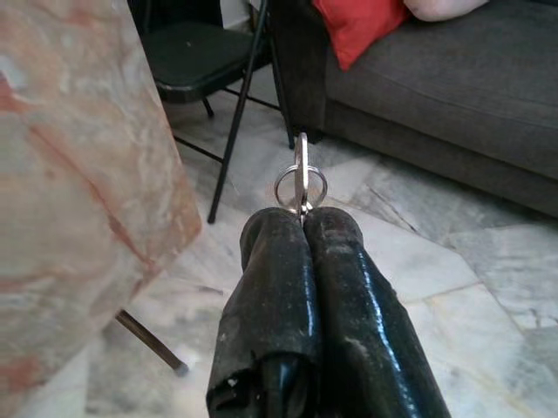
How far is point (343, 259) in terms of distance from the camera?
68mm

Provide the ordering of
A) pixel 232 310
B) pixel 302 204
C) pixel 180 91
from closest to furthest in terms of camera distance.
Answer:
pixel 232 310 → pixel 302 204 → pixel 180 91

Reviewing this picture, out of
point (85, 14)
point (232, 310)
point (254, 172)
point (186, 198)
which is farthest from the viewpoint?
point (254, 172)

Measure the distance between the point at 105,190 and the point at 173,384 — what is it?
1.542ft

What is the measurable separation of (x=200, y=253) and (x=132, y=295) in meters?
0.339

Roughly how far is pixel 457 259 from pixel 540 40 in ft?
1.805

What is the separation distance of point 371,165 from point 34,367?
99.3cm

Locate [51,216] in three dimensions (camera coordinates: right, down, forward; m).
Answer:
(-0.279, 0.013, 0.438)

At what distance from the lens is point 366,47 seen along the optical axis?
2.834 ft

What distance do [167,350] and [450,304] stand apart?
0.648m

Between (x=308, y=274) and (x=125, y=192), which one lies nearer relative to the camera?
(x=308, y=274)

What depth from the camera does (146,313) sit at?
2.748 ft

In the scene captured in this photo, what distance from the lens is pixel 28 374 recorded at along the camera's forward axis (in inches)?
19.39

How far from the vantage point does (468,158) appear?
0.918 metres

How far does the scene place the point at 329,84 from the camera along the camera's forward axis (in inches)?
38.94

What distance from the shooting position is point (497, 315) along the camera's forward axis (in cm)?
80.3

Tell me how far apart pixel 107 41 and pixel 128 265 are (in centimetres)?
33.4

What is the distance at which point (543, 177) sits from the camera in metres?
0.841

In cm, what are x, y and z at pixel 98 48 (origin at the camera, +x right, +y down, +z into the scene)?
(-20.8, -18.8, 41.6)

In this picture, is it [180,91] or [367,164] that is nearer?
[180,91]

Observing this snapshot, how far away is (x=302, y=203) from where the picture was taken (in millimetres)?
101

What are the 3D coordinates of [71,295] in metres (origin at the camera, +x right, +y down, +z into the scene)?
(-0.291, 0.129, 0.503)

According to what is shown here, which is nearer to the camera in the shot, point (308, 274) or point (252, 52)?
point (308, 274)
